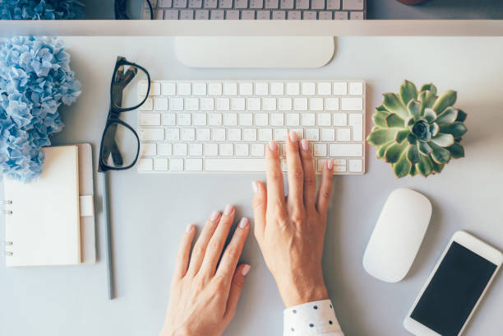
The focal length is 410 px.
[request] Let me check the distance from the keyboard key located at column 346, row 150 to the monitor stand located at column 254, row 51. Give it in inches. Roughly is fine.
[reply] Roughly 6 in.
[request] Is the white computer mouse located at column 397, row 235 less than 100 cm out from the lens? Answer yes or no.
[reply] Yes
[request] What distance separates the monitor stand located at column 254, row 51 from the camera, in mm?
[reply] It's roughly 498 mm from the lens.
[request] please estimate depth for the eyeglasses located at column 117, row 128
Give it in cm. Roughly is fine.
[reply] About 51 cm from the camera.
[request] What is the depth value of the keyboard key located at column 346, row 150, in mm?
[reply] It's 497 mm away.
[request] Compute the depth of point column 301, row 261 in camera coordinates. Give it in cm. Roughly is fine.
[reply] 50 cm.
